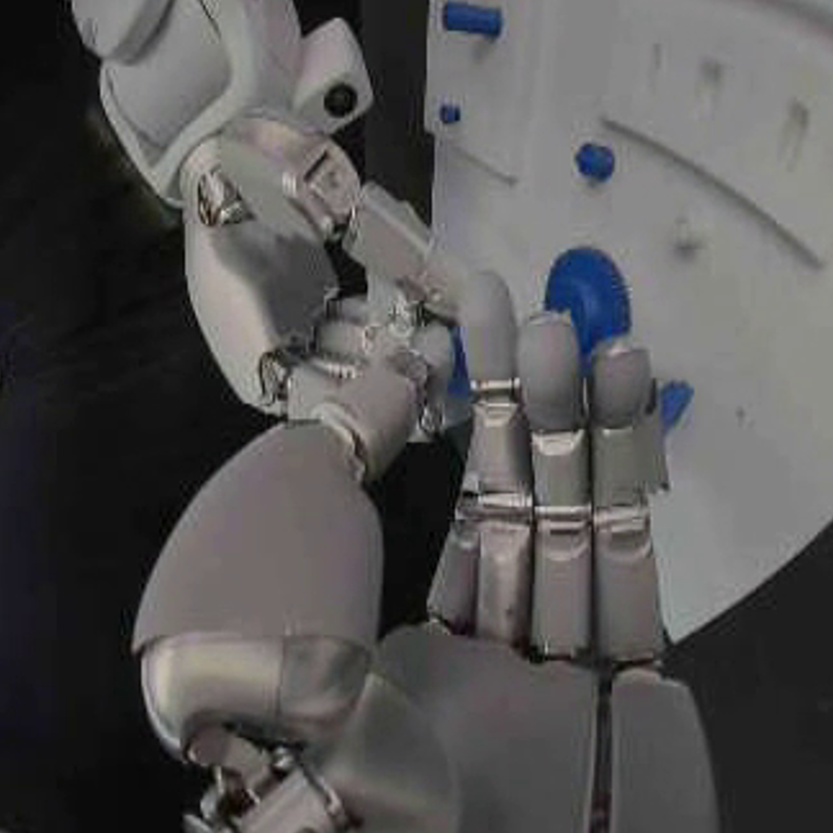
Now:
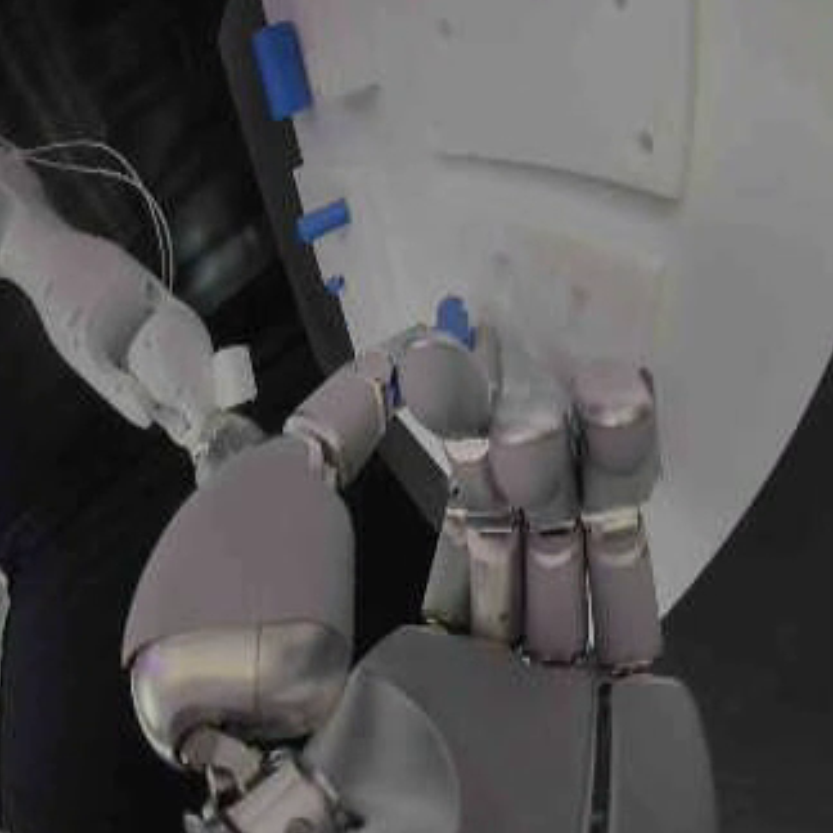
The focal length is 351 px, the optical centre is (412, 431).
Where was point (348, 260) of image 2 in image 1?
[475, 92]
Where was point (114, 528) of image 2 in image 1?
[127, 354]
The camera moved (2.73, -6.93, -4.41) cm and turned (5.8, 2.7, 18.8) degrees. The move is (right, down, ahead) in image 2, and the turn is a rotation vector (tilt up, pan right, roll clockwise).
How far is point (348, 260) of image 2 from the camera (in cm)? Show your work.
Same point in image 1: (475, 92)
Lens distortion: too large to triangulate
Estimated depth ≈ 27.8 cm
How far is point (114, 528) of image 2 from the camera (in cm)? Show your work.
Same point in image 1: (127, 354)
Lens distortion: too large to triangulate
Estimated depth ≈ 111.0 cm
